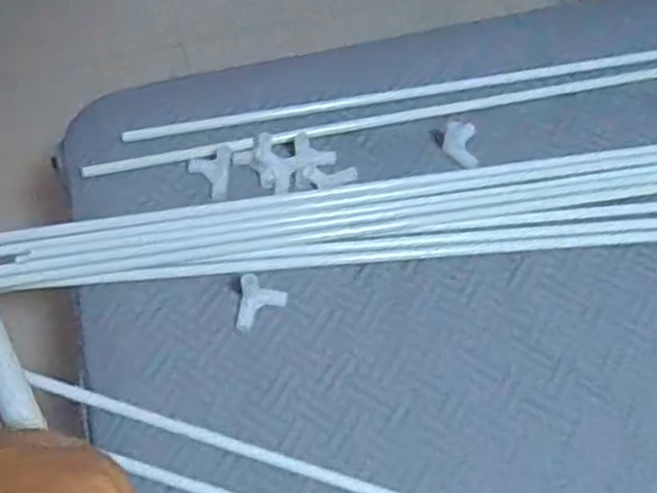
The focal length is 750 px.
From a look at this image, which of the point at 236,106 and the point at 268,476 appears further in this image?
the point at 236,106

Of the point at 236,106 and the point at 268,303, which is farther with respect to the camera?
the point at 236,106

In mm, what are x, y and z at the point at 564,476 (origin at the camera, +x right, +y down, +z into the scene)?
(254, 249, 854)

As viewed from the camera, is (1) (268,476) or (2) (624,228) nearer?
(1) (268,476)

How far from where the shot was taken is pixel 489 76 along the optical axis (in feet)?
3.52

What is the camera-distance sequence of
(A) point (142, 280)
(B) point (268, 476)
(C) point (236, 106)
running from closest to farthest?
(B) point (268, 476)
(A) point (142, 280)
(C) point (236, 106)

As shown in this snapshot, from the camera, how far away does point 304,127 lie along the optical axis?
100.6 centimetres

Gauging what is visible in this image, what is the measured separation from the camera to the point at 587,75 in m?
1.08

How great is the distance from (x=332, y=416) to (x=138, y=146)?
43.7 cm

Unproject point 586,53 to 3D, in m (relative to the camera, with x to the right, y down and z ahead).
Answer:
(0.369, -0.278, 1.096)

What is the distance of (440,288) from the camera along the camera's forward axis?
942 millimetres

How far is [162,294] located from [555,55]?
654mm

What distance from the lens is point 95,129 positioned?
1.02 metres

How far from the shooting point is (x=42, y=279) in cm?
90.2

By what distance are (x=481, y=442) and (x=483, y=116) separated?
1.429 ft

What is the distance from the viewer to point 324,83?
1.04m

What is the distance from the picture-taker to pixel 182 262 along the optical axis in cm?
92.5

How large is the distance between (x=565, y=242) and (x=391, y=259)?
220 mm

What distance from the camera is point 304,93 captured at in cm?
103.0

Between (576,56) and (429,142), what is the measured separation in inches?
10.46

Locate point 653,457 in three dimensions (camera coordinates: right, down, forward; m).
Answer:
(0.355, 0.231, 0.871)

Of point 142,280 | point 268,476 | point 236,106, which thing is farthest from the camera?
point 236,106

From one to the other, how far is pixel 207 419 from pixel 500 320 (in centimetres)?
37.0
